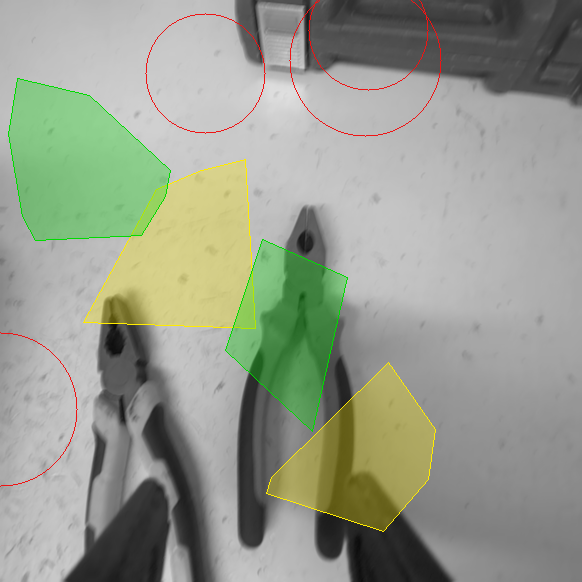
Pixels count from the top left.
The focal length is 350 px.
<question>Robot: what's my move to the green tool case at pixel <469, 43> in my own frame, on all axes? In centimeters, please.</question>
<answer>right 12.4 cm, up 12.5 cm and forward 18.8 cm</answer>
